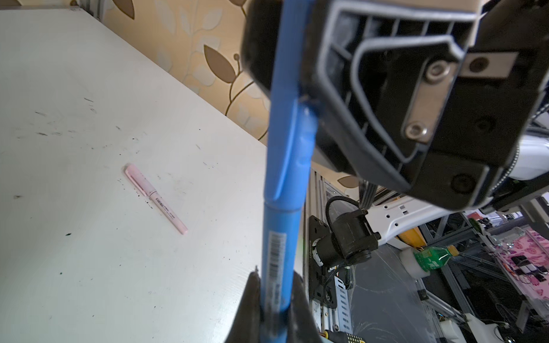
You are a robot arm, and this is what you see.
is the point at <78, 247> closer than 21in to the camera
Yes
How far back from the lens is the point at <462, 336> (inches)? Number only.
25.7
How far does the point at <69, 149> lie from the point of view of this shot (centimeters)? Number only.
28.5
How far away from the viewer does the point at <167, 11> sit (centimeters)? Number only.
50.5
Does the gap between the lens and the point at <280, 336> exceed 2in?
Yes
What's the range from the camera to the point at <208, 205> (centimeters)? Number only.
37.4
